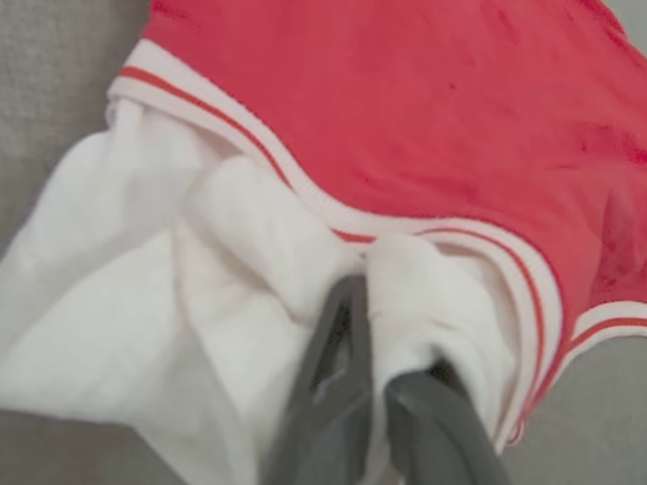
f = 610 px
The spot at pixel <612, 393> to the spot at pixel <190, 13>, how far (centimetres)?
Answer: The Euclidean distance from the spot at pixel <612, 393> to the spot at pixel <190, 13> measures 20.7 centimetres.
Camera distance of the spot at pixel <141, 18> (centimetres)?
Answer: In this image, the depth of the spot at pixel <141, 18> is roughly 17.0 centimetres.
Camera distance of the spot at pixel <67, 91> (centimetres)?
Answer: Seen from the camera, the spot at pixel <67, 91> lies at a depth of 15.2 centimetres.
is the camera less than 10 centimetres away from the spot at pixel <612, 393>
Return a boolean.
Answer: False
